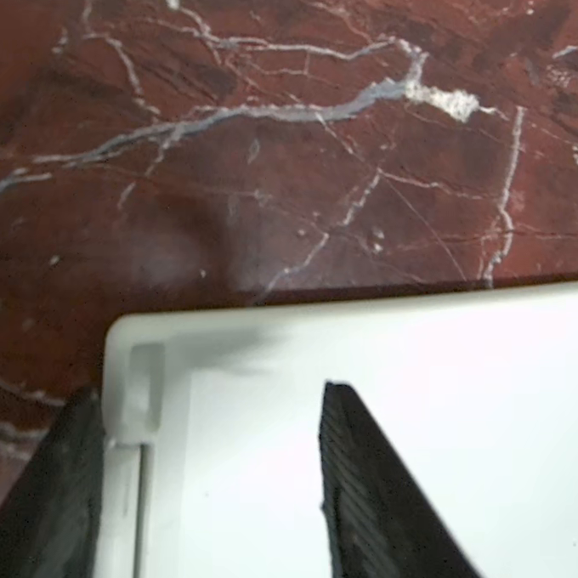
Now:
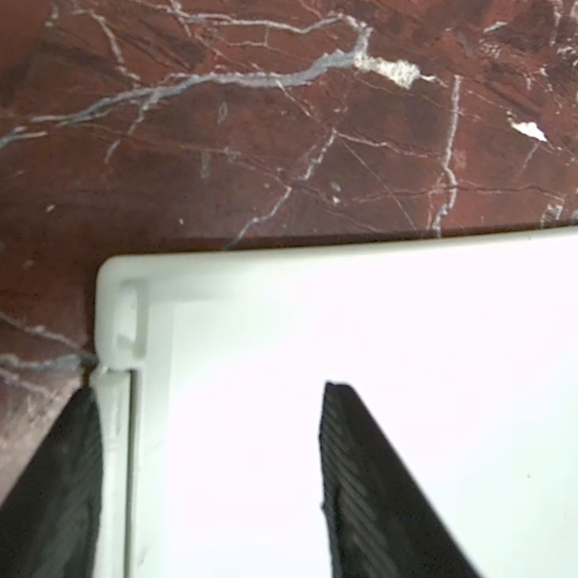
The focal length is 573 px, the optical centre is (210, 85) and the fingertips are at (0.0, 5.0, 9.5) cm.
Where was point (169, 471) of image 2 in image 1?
[182, 549]
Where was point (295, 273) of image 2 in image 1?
[329, 329]
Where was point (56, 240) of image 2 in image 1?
[60, 296]
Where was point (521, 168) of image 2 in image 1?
out of view
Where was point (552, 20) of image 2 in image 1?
out of view
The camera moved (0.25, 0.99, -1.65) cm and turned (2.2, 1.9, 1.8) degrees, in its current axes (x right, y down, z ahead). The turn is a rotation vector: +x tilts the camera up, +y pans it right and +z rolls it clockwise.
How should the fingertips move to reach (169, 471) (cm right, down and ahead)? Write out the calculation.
In image 1: (182, 549)
Lens distortion: small
Without the rotation = (182, 549) rotated by (-2.2, -1.9, -1.8) degrees = (177, 588)
Disparity in y = 588 − 471 = 117 px
Pixels from centre = 588 − 85 = 503 px
Depth = (focal length × move down − pixels from centre × move ahead) / disparity = (573 × 0.99 − 503 × (-1.65)) / 117 = (567.27 − (-829.95)) / 117 = 1397.22 / 117 = 11.9 cm
Right of the camera ≈ -0.9 cm
Down from the camera ≈ 7.5 cm
From the fingertips = (right, down, depth) − fingertips = (-0.9, 7.5, 11.9) − (0.0, 5.0, 9.5) = (-0.9, 2.5, 2.4) cm
Between the fingers? no
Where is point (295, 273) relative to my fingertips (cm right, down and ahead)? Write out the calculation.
In image 1: (329, 329)
Lens distortion: small
Without the rotation = (329, 329) rotated by (-2.2, -1.9, -1.8) degrees = (319, 350)
Disparity in y = 350 − 273 = 77 px
Pixels from centre = 350 − 85 = 265 px
Depth = (focal length × move down − pixels from centre × move ahead) / disparity = (573 × 0.99 − 265 × (-1.65)) / 77 = (567.27 − (-437.25)) / 77 = 1004.52 / 77 = 13.0 cm
Right of the camera ≈ 1.9 cm
Down from the camera ≈ 4.0 cm
From the fingertips = (right, down, depth) − fingertips = (1.9, 4.0, 13.0) − (0.0, 5.0, 9.5) = (1.9, -1.0, 3.5) cm
Between the fingers? no
